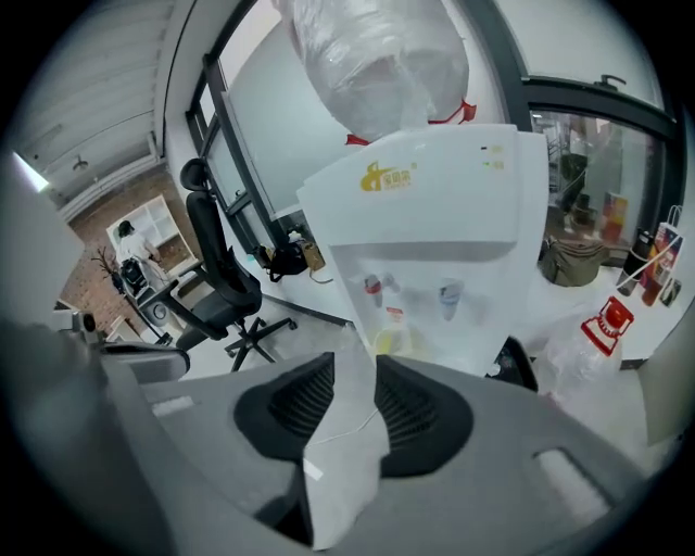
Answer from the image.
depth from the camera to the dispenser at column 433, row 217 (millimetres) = 149
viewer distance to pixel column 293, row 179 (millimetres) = 1024
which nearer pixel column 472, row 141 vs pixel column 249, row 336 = pixel column 472, row 141
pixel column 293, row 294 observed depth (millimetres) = 1257
